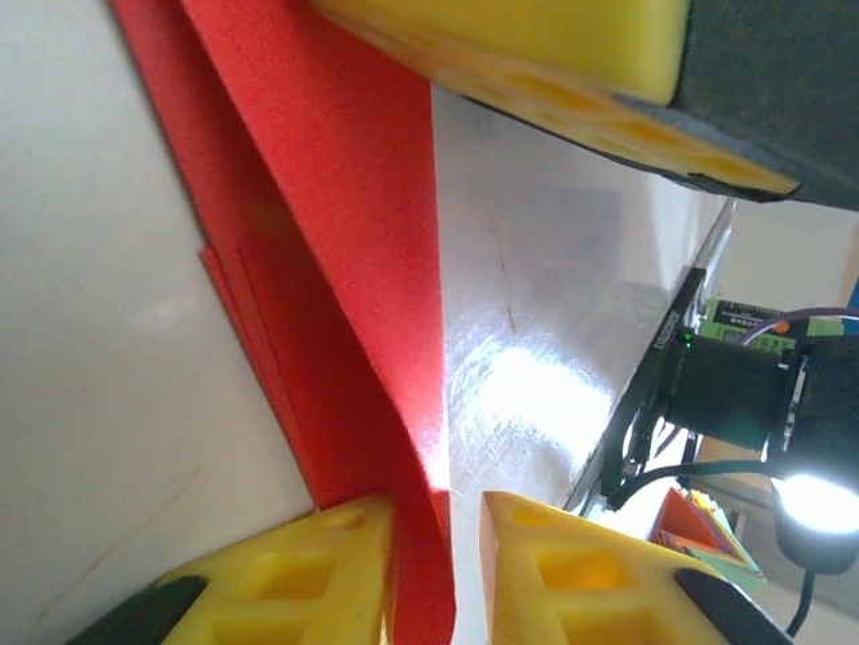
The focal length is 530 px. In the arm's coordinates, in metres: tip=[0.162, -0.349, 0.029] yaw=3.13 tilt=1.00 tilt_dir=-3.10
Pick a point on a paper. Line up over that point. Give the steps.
Paper: pixel (336, 202)
Going straight down, the gripper lands at: (439, 518)
Error right in the image ≈ -0.011 m
Error up in the image ≈ 0.057 m
Image right, in the arm's axes = (cos(yaw), sin(yaw)) = (cos(3.13), sin(3.13)) = (-1.000, 0.012)
Image up, in the arm's axes = (-sin(yaw), cos(yaw)) = (-0.012, -1.000)
Move = error right × image right + error up × image up = -0.011 × (-1.000, 0.012) + 0.057 × (-0.012, -1.000) = (0.010, -0.057) m
Target = tip + move = (0.162, -0.349) + (0.010, -0.057) = (0.172, -0.406) m
Length of the move = √(0.010² + (-0.057)²) = 0.058 m
Lined up already (within 0.02 m)? 0.058 ≥ 0.02, so no
